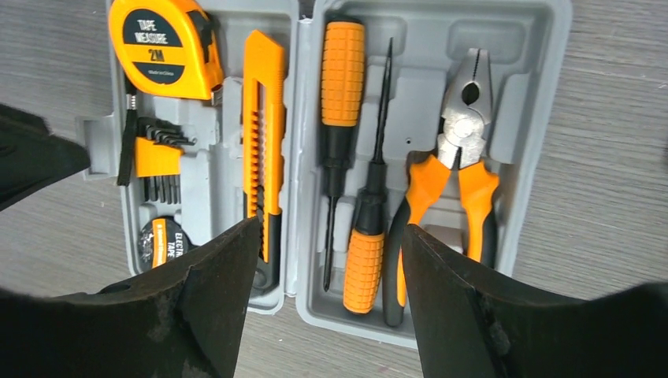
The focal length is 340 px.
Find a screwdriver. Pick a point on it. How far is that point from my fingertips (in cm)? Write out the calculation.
Where the fingertips would meet: pixel (328, 228), depth: about 14.9 cm
Screwdriver: pixel (367, 235), depth: about 19.8 cm
Ahead = object depth - fingertip depth = 19.8 - 14.9 = 4.9 cm
Right of the fingertips: about 2.1 cm
Down from the fingertips: about 1.0 cm
Distance = sqrt(ahead^2 + right^2 + down^2) = sqrt(4.9^2 + 2.1^2 + 1.0^2) = 5.4 cm
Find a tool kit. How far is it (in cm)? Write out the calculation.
Location: (342, 122)
Edge pixels: (84, 173), (533, 173)
Apparent size = 533 - 84 = 449 px
True size: about 26.6 cm
Depth = focal length * true size / apparent size = 340 * 26.6 / 449 = 20.1 cm
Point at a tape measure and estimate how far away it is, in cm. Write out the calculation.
Location: (161, 29)
Edge pixels: (115, 50), (217, 50)
Apparent size = 217 - 115 = 102 px
True size: about 6.0 cm
Depth = focal length * true size / apparent size = 340 * 6.0 / 102 = 20.0 cm
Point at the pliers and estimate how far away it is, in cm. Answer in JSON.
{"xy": [462, 138], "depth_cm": 17.5}
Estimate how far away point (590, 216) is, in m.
0.189
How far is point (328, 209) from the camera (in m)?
0.206
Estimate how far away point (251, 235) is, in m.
0.138
